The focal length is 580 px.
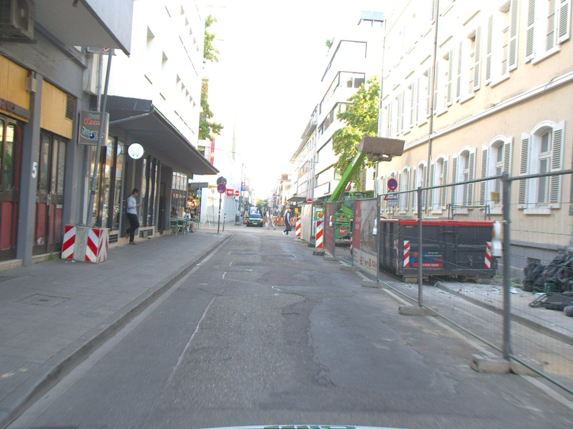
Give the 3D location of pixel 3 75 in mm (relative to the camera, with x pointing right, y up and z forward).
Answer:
(-4806, 2256, 9758)

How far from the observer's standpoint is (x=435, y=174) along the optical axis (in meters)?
24.3

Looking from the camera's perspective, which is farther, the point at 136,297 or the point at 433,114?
the point at 433,114

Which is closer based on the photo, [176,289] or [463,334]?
[463,334]

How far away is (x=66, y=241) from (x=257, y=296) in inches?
197

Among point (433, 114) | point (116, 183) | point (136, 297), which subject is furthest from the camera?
point (433, 114)

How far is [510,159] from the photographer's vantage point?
1695cm

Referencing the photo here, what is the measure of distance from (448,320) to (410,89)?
886 inches

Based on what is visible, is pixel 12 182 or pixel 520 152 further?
pixel 520 152

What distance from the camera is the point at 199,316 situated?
27.5 ft

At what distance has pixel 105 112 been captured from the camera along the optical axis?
13.4 meters

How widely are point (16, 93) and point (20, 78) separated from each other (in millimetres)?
378

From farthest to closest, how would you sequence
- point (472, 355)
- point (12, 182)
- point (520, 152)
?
point (520, 152) → point (12, 182) → point (472, 355)

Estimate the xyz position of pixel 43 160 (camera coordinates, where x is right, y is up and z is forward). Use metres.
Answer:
(-5.65, 1.21, 13.39)

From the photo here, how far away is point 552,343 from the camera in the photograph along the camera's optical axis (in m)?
8.19

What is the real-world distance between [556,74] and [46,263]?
12.9 m

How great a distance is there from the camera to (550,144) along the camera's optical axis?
15105 millimetres

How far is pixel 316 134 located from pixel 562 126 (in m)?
65.4

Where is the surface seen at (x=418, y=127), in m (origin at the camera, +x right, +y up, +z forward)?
(6.20, 3.89, 27.15)

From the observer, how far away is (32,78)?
10.8 meters

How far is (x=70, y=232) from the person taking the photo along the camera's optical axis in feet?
42.5

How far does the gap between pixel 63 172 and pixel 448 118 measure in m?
15.3

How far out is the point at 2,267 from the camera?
1009 centimetres
